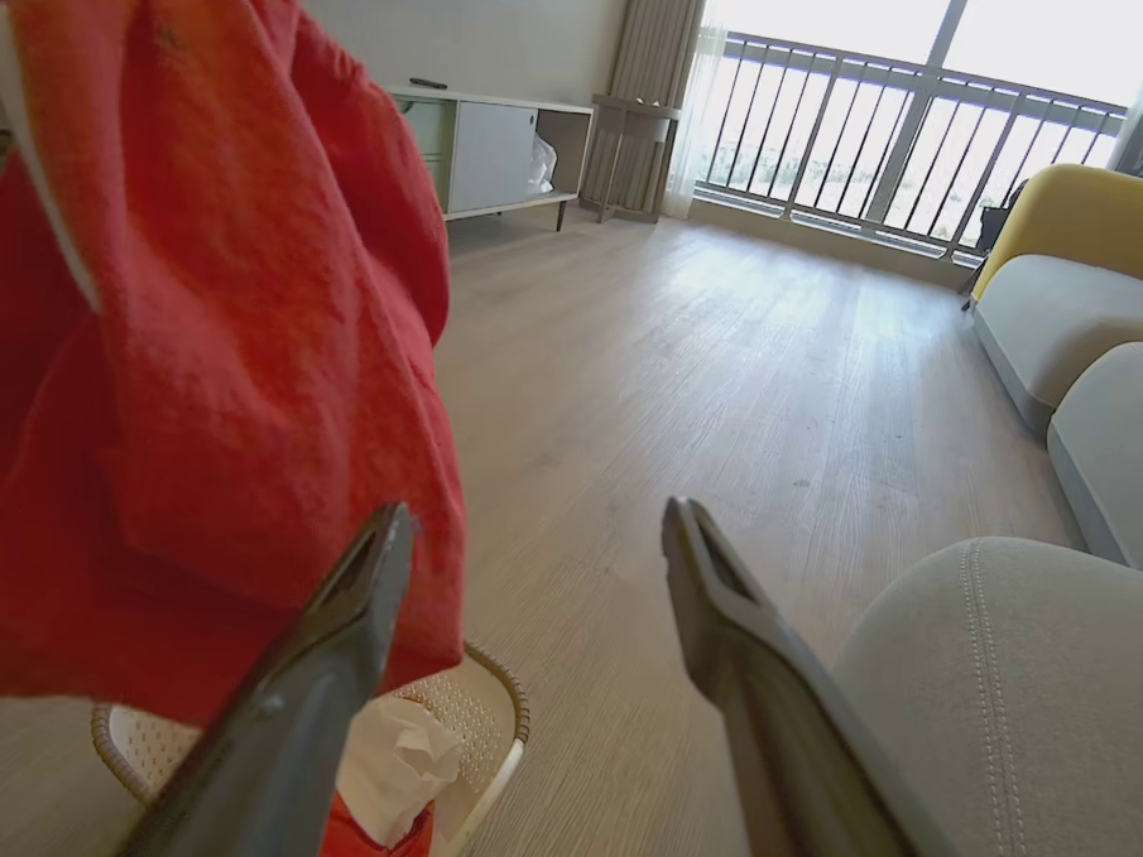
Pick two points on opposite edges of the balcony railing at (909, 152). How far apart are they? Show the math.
Real size: about 80.9 cm
Edges: (892, 240), (926, 66)
Size in the image = sqrt((926 - 892)^2 + (240 - 66)^2) = 177 px
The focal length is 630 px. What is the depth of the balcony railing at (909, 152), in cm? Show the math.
Depth = focal length * real size / size in the image = 630 * 80.9 / 177 = 287.9 cm
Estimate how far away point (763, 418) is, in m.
1.381
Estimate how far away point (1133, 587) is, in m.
0.413
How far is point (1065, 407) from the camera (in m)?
1.311
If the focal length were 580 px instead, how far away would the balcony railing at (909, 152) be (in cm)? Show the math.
Depth = focal length * real size / size in the image = 580 * 80.9 / 177 = 265.1 cm
